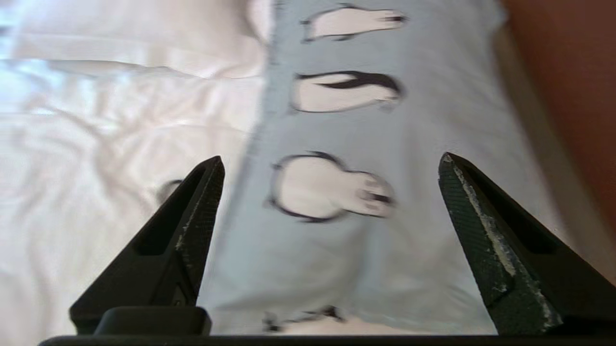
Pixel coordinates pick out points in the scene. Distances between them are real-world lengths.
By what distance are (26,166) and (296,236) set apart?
0.569 metres

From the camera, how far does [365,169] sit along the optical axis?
29.6cm

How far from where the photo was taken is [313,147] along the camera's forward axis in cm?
32.0

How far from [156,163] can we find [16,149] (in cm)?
26.1

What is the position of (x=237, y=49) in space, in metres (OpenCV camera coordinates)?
(-0.159, -0.278, 0.691)

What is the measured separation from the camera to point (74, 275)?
0.472m

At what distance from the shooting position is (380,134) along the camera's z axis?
31.2 cm

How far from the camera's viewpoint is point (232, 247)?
0.308m

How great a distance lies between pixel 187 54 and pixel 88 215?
0.367 metres

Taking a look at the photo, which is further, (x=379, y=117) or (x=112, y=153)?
(x=112, y=153)

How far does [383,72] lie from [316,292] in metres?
0.246

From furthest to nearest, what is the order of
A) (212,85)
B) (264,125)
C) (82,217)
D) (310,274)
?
(212,85)
(82,217)
(264,125)
(310,274)

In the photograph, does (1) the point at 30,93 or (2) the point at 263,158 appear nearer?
(2) the point at 263,158

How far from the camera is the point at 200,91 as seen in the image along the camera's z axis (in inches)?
25.99

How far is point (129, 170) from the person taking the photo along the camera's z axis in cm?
55.9

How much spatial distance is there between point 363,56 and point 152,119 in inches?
17.59

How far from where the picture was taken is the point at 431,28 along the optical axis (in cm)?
39.6

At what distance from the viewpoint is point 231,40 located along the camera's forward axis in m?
0.679

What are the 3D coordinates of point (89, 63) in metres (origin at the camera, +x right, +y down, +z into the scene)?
(-0.464, -0.234, 0.652)

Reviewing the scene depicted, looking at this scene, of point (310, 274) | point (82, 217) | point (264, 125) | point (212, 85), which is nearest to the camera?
point (310, 274)

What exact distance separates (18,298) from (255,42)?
25.10 inches

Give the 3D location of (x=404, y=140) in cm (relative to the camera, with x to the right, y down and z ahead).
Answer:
(9.5, -3.4, 31.0)

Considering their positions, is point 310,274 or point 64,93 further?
point 64,93
